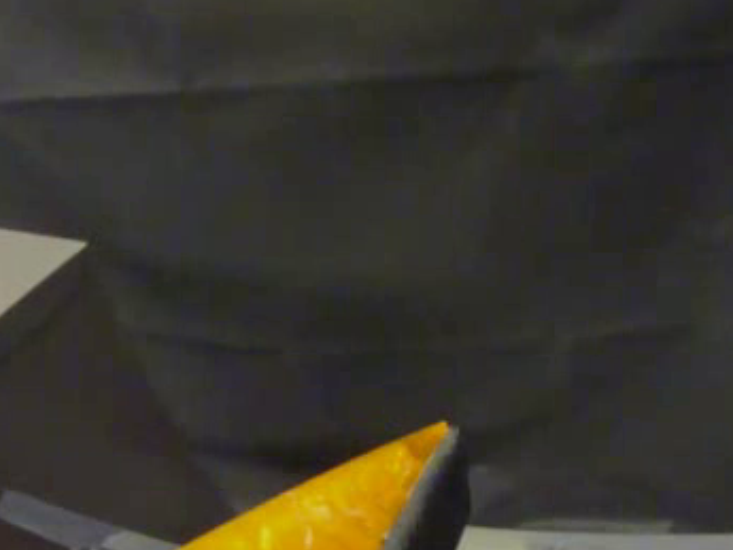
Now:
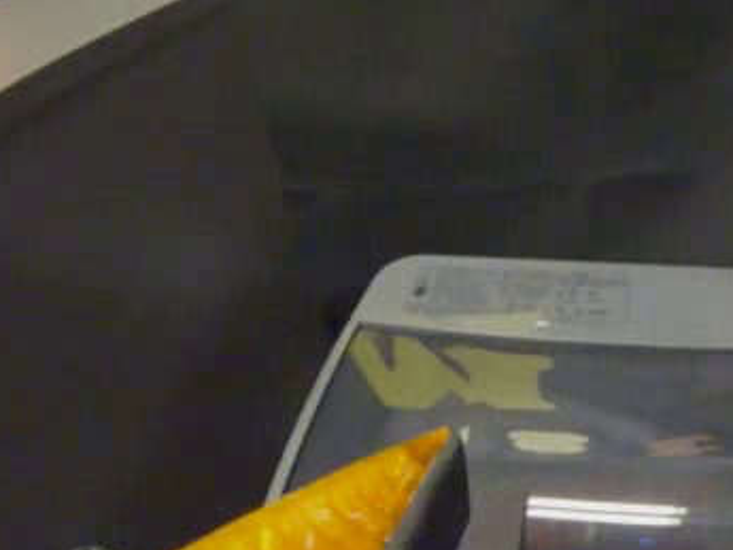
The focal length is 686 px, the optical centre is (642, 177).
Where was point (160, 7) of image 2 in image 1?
out of view
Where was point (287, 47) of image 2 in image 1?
[226, 206]
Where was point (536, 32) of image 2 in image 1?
[502, 193]
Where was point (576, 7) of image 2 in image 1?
[547, 164]
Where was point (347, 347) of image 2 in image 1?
out of view
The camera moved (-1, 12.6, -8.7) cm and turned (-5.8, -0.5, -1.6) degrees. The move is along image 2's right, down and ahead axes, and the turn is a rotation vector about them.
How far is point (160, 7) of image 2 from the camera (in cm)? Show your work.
Same point in image 1: out of view, so can't triangulate
Depth ≈ 24.1 cm
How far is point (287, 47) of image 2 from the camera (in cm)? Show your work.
Same point in image 1: (226, 206)
Lens distortion: too large to triangulate
Depth ≈ 66.9 cm
